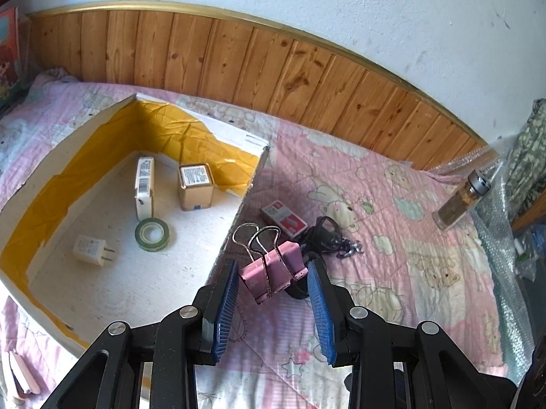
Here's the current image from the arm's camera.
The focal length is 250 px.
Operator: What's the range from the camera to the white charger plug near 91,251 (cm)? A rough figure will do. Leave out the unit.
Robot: 23
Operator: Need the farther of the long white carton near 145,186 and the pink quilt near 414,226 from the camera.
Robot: pink quilt
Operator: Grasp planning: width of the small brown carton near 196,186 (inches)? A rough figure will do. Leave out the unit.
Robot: 2
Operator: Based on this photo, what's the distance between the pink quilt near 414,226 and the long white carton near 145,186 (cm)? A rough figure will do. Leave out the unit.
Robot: 55
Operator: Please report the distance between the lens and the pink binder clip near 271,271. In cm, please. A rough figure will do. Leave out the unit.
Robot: 13
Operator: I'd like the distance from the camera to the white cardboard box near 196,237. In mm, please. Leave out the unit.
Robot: 324
